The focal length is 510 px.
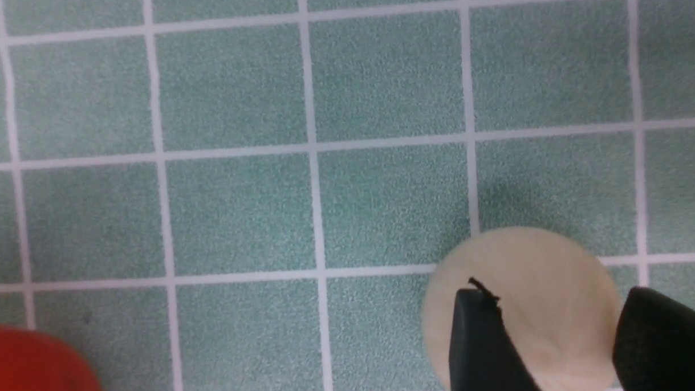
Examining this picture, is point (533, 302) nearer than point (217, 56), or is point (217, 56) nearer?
point (533, 302)

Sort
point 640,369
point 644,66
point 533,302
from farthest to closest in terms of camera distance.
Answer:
point 644,66 → point 533,302 → point 640,369

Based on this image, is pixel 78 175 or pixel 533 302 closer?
pixel 533 302

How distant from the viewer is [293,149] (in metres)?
0.164

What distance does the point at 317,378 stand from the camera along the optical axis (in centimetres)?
16.5

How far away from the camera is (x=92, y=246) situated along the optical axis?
0.171m

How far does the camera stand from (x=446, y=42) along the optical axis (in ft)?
0.520

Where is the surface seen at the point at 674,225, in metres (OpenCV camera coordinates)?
(0.098, 0.009, 0.154)

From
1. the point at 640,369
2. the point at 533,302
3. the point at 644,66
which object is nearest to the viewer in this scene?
the point at 640,369

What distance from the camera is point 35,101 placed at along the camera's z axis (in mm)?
171

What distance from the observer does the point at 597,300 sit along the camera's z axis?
12.3 centimetres

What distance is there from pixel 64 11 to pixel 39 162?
5.0 cm

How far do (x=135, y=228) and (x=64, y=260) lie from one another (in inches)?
1.05

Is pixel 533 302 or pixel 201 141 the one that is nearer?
pixel 533 302

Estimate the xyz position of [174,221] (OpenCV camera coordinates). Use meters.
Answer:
(-0.056, 0.008, 0.168)

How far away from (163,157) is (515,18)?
118mm

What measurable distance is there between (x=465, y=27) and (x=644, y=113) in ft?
0.194

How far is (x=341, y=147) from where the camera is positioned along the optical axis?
16.2 cm

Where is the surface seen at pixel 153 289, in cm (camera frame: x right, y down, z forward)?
(-6.3, 3.1, 16.9)

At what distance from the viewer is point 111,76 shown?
0.553 feet

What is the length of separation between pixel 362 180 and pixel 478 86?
0.046 meters

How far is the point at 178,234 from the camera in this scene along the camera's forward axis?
0.552ft

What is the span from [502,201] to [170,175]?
0.106m
